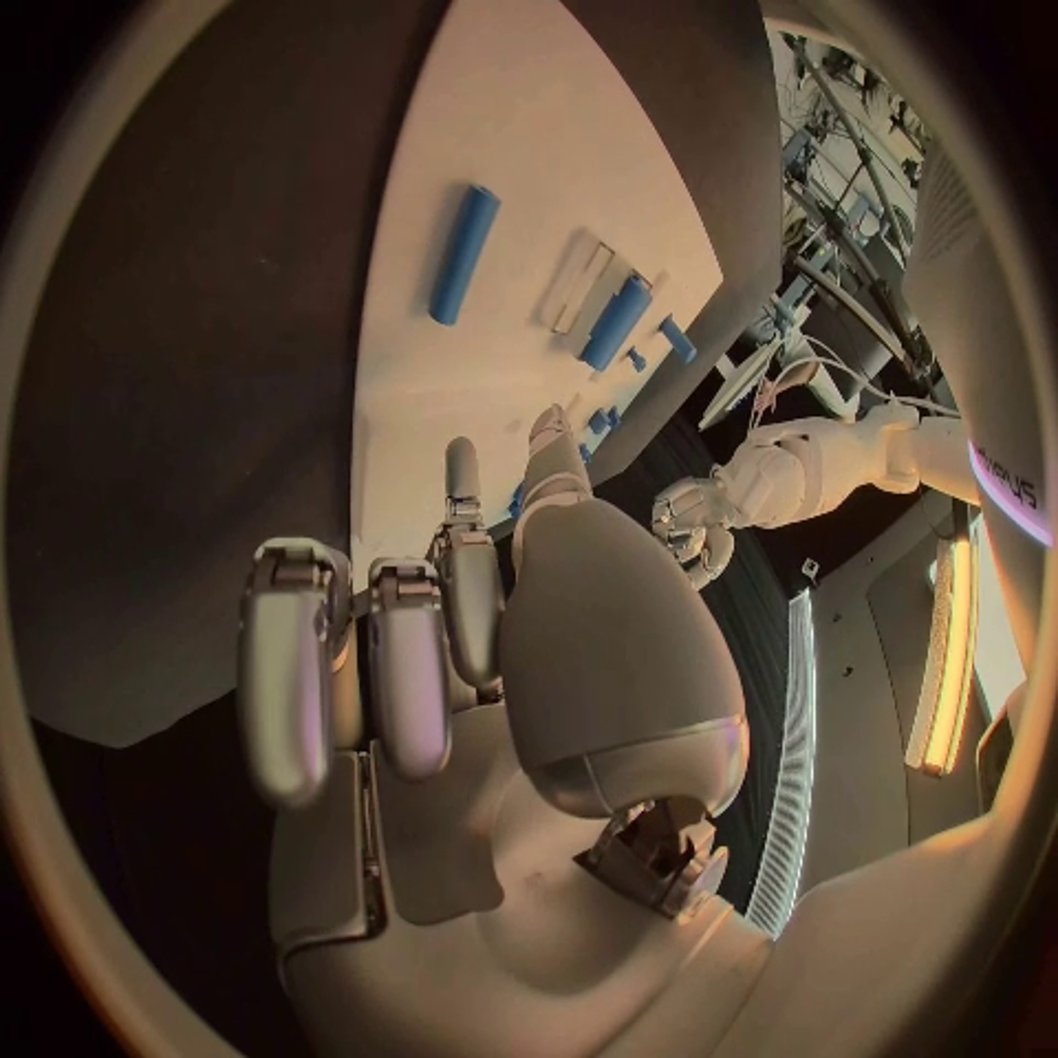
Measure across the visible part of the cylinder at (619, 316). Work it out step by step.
Real size ≈ 6.1 cm
Edge pixels: (588, 363), (644, 281)
Apparent size = √((644 - 588)² + (363 - 281)²) = 99 px
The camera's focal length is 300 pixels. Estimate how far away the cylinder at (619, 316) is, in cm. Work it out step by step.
Depth = focal length · real size / apparent size = 300 · 6.1 / 99 = 18.5 cm
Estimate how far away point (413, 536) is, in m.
0.296
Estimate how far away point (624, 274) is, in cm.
15.6
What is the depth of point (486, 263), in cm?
12.3
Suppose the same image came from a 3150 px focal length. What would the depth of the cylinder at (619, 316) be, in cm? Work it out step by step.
Depth = focal length · real size / apparent size = 3150 · 6.1 / 99 = 194.1 cm
